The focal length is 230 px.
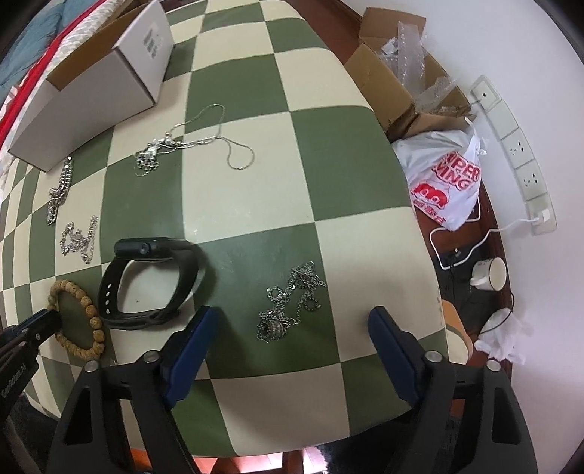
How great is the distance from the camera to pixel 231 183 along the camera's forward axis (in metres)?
0.129

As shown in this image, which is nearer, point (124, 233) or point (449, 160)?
point (124, 233)

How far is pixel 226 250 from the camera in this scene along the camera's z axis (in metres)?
0.122

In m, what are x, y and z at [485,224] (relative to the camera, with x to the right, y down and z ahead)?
(0.595, -0.048, 0.524)

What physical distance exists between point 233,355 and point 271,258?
0.188ft

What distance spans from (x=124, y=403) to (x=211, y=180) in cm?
17.4

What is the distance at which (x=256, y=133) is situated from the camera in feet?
0.445

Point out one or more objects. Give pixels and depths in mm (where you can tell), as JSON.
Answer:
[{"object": "cardboard box", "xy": [390, 76], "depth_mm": 445}, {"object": "pendant", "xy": [181, 143], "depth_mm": 135}, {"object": "power strip", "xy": [518, 151]}, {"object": "cup", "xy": [489, 273], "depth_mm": 434}, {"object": "printed plastic bag", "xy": [446, 180], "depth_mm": 418}, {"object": "black watch", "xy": [152, 278], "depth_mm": 119}]

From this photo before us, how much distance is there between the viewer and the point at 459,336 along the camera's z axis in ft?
0.523

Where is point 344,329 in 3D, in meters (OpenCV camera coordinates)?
(0.028, 0.049, 0.114)

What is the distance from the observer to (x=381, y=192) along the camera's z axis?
5.06 inches

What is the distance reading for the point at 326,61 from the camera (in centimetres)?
15.1

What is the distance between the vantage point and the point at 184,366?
0.071 metres

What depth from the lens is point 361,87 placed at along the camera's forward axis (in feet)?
1.789

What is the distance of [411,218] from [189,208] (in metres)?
0.133

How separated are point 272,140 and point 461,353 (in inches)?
9.04

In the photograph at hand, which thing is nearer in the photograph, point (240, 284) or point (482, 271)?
point (240, 284)
